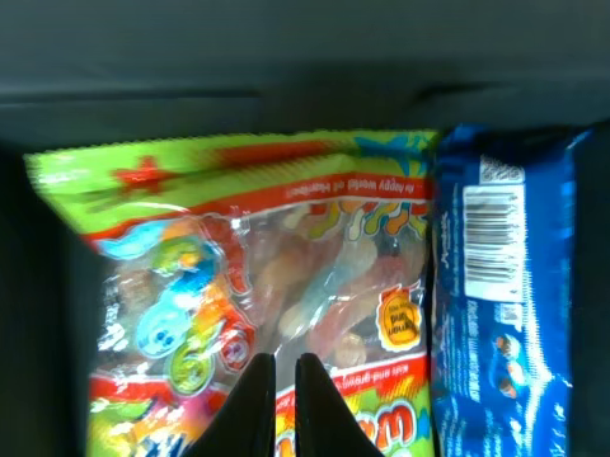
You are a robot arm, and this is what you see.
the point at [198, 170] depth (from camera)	12.5 cm
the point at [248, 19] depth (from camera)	9.5 cm
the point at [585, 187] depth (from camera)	14.5 cm
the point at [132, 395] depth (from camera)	14.1 cm
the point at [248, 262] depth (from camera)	13.4 cm
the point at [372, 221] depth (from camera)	14.0 cm
